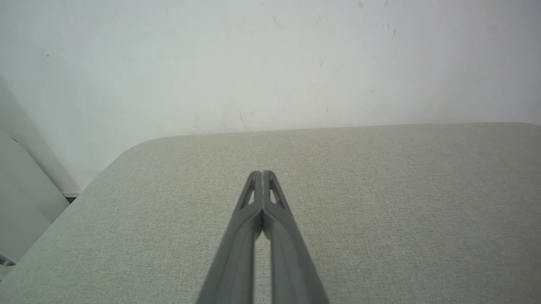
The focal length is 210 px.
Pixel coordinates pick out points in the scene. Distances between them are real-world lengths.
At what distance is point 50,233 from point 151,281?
21.6 centimetres

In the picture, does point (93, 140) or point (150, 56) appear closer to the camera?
point (150, 56)

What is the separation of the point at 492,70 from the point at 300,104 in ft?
1.841

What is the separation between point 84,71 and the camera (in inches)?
22.82

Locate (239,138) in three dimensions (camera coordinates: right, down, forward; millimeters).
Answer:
(-64, -21, 471)

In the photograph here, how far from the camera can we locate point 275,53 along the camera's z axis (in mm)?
550

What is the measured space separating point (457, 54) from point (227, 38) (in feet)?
2.036

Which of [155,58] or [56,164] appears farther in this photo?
[56,164]

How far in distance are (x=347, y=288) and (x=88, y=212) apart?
0.386m

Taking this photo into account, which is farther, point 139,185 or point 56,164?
point 56,164

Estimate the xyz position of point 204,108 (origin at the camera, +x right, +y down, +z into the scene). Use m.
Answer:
(-0.196, -0.121, 0.640)

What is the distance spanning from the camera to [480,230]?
0.757 ft

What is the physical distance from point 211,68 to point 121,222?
0.435 m

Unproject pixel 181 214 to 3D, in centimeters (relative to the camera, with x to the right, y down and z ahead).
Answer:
(-12.2, 9.3, 29.1)

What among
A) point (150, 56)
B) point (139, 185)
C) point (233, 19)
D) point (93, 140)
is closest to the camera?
point (139, 185)

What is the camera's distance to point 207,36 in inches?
20.81

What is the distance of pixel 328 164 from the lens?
35.0 cm

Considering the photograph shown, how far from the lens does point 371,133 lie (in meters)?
0.448

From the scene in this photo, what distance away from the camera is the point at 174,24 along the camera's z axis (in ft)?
1.687

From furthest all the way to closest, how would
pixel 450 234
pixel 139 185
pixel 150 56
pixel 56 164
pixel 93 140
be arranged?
pixel 56 164 → pixel 93 140 → pixel 150 56 → pixel 139 185 → pixel 450 234

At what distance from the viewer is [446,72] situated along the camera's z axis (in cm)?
56.5

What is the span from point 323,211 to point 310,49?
1.441 ft

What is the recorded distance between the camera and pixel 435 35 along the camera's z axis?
513 millimetres
